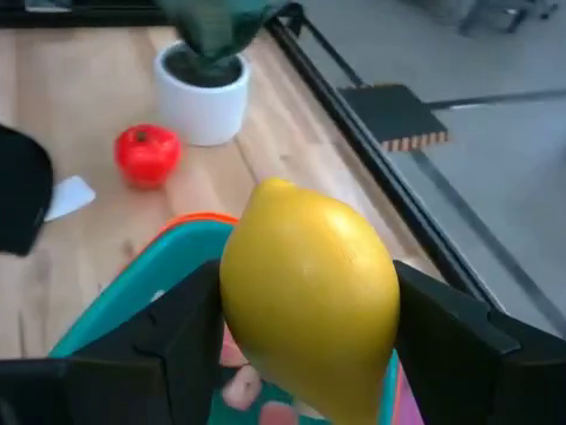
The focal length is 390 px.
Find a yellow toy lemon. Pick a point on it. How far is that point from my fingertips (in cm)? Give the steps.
Where the fingertips would meet: pixel (314, 276), depth ≈ 10.9 cm
Yellow toy lemon: pixel (309, 288), depth ≈ 8.0 cm
Ahead = object depth − fingertip depth = 8.0 − 10.9 = -2.9 cm
Right of the fingertips ≈ -0.4 cm
Down from the fingertips ≈ -0.2 cm
Straight-line distance = √(ahead² + right² + down²) = √((-2.9)² + (-0.4)² + (-0.2)²) = 2.9 cm
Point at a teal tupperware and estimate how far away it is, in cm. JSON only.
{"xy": [189, 246], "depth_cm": 24.6}
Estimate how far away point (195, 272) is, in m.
0.094
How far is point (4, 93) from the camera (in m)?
0.411
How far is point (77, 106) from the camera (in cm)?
42.2
